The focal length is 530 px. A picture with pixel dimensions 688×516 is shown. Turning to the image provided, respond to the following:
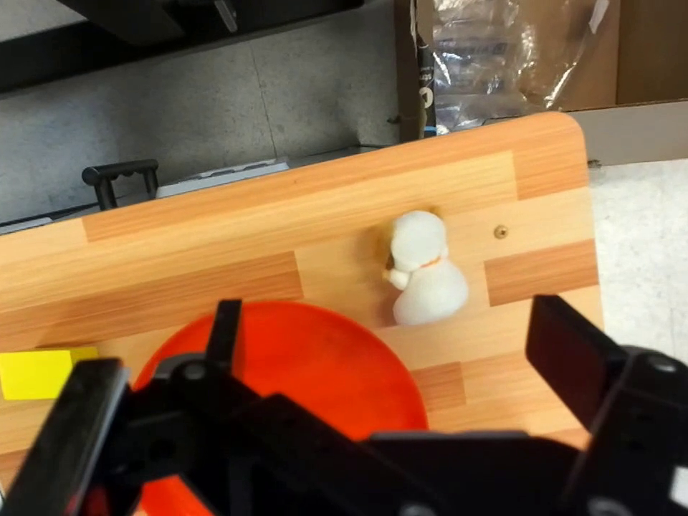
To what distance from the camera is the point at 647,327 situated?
0.99 m

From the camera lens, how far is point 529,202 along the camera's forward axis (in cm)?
31.9

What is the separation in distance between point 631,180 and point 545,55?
0.26m

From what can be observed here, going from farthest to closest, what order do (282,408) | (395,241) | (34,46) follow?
1. (34,46)
2. (395,241)
3. (282,408)

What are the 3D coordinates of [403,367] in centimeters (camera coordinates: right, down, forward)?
(3.4, 6.4, 31.3)

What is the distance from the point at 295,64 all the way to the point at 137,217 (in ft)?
2.05

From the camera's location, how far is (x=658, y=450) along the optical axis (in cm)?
8.1

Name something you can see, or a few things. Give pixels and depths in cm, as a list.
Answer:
- white doll (430, 293): 28.7 cm

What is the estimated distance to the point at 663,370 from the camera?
111mm

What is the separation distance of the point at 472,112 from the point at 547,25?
0.18m

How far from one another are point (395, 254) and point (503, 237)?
0.246ft

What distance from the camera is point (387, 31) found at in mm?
859

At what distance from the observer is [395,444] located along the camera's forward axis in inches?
3.63

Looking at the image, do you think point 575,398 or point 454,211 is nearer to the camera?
point 575,398

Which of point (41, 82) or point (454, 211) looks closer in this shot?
point (454, 211)

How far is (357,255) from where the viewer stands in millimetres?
317

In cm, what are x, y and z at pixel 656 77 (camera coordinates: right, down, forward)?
(44.4, -25.9, 79.4)

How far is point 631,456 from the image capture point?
80mm
